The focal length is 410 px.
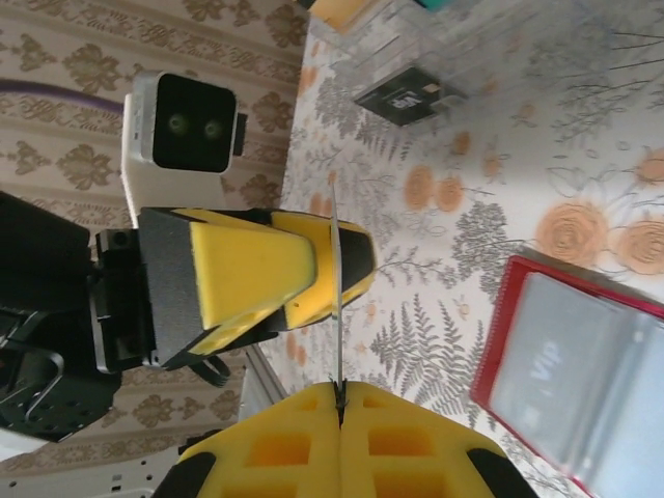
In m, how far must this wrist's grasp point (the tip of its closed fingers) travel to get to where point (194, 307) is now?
0.063

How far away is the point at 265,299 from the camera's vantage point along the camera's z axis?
0.423ft

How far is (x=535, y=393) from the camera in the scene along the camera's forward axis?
0.230m

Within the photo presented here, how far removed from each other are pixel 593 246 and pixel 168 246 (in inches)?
8.33

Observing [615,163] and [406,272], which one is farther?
[406,272]

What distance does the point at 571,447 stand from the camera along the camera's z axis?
0.210m

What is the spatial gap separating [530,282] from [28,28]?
26.85 inches

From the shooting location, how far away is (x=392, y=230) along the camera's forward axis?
0.384m

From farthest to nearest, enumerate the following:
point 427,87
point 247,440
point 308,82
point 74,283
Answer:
point 308,82 > point 427,87 > point 74,283 > point 247,440

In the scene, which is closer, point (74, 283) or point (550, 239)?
point (74, 283)

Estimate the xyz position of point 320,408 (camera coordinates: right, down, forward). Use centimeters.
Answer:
(-0.3, 3.1, 7.7)

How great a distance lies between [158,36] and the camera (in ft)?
1.975

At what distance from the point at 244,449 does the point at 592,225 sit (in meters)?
0.222

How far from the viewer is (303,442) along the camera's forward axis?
0.070 meters

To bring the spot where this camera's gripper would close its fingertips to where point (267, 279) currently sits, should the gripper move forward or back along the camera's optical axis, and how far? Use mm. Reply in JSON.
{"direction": "forward", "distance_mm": 36}

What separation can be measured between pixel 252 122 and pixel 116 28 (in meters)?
0.232

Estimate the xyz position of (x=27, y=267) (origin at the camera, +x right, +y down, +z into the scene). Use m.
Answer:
(-0.147, 0.009, 0.192)

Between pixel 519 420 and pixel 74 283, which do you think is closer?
pixel 74 283

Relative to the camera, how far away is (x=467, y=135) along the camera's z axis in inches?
12.09

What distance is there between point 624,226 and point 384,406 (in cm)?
19.1

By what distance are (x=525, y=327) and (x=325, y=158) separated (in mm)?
361

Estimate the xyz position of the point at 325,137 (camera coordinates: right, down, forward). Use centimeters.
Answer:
(-1.3, -14.8, 53.9)

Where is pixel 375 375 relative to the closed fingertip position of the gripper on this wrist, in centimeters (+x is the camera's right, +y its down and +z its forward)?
(3.7, 8.6, 29.7)

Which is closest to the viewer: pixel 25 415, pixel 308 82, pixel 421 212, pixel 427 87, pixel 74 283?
pixel 74 283

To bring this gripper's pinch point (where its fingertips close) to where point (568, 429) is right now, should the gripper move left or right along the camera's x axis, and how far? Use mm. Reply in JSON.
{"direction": "right", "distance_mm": 122}

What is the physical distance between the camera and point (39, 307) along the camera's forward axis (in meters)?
0.196

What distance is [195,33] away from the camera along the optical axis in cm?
62.2
